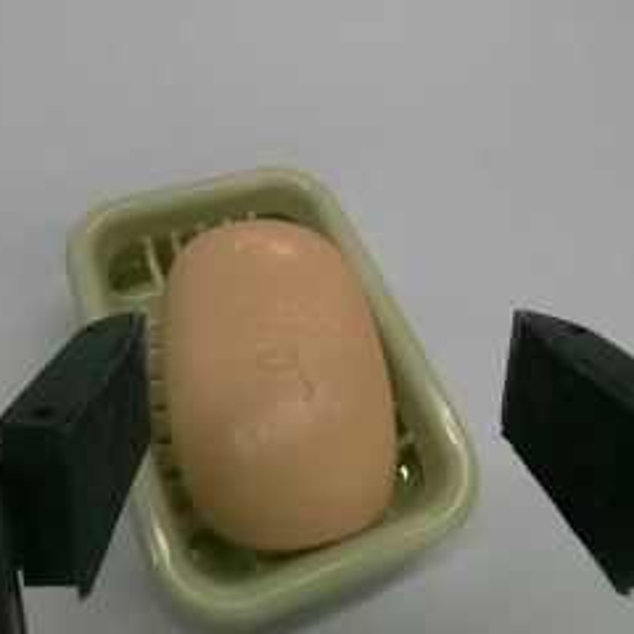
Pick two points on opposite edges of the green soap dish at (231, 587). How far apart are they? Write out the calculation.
Actual size ≈ 12.1 cm
Edges: (191, 183), (339, 587)
Size in pixels = sqrt((339 - 191)^2 + (587 - 183)^2) = 430 px
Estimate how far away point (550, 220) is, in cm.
22.7
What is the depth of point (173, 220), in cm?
17.8
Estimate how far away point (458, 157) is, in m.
0.240
